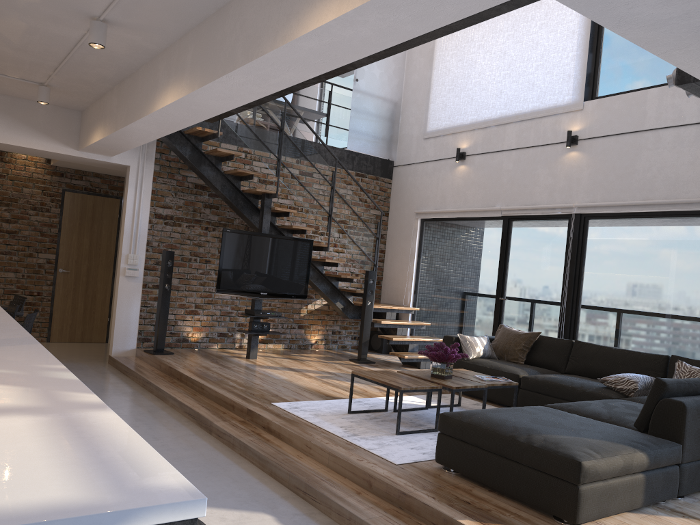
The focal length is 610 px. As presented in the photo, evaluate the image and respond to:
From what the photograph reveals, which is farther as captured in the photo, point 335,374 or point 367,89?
point 367,89

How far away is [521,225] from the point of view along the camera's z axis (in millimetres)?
7432

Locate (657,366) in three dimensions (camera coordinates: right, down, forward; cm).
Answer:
(273, 84, 537)

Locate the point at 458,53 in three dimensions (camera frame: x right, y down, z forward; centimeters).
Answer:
(151, -304, 845)

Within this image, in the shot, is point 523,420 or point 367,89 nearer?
point 523,420

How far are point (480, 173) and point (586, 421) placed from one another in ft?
15.6

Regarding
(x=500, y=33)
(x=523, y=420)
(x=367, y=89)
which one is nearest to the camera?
(x=523, y=420)

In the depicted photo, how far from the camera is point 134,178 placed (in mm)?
7183

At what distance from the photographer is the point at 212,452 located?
4.26m

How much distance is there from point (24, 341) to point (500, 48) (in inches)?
273

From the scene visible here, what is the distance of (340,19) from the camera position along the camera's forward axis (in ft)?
8.51

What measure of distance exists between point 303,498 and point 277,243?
4100 millimetres

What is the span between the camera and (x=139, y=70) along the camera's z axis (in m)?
5.02

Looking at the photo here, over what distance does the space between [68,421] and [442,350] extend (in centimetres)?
381

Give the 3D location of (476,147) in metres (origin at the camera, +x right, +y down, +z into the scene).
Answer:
(1.67, -1.65, 8.05)

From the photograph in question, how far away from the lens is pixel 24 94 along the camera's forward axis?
20.6ft

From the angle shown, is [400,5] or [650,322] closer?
[400,5]

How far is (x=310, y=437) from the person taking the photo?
415 centimetres

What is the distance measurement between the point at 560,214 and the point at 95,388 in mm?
5312

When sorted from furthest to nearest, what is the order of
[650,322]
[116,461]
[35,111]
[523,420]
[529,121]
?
[529,121], [35,111], [650,322], [523,420], [116,461]

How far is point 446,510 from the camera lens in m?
3.06

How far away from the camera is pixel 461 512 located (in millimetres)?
3048

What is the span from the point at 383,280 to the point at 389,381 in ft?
15.9
